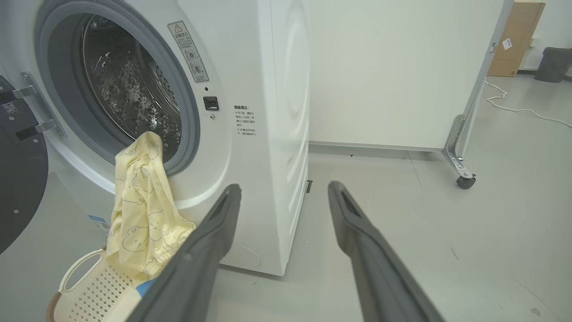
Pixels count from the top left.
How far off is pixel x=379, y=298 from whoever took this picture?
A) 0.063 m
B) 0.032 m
A) 0.063 m

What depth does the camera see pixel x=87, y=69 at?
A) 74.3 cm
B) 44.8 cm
B) 44.8 cm

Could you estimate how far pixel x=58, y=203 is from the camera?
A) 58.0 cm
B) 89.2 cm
B) 89.2 cm

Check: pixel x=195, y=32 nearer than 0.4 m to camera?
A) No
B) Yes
B) Yes

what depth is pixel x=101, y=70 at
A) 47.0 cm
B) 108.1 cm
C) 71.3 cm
A) 47.0 cm

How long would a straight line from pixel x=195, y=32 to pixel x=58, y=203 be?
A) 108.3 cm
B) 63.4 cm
A) 108.3 cm

